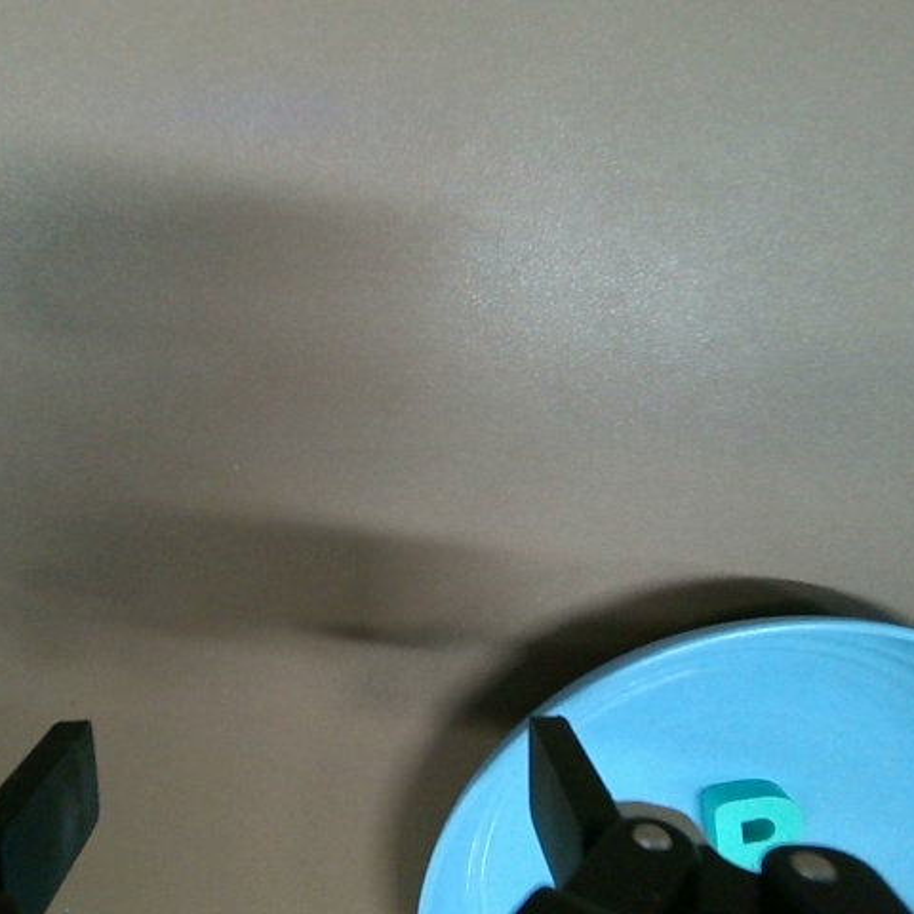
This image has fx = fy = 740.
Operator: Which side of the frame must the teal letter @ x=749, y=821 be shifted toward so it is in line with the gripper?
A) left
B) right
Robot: A) left
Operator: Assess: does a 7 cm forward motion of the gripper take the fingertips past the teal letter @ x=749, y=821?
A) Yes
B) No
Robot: A) Yes
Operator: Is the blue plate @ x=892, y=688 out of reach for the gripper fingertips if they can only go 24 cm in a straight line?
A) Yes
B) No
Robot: B) No
